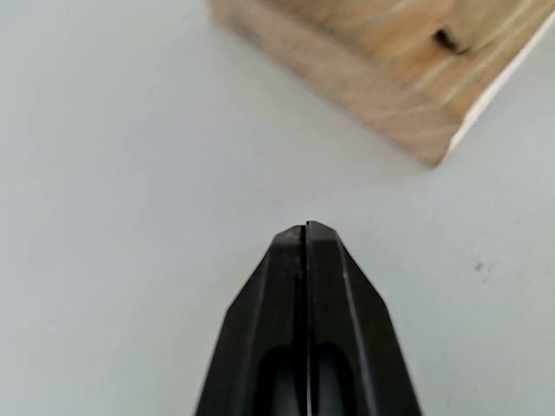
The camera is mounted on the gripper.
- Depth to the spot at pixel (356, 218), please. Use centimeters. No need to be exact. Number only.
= 10
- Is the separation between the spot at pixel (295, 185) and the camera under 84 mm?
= nope
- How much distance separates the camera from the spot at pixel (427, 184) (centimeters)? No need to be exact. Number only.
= 11
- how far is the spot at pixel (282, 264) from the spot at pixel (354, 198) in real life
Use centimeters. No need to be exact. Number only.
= 5
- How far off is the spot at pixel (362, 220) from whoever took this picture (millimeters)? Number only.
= 102
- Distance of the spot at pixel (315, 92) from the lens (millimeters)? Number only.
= 130
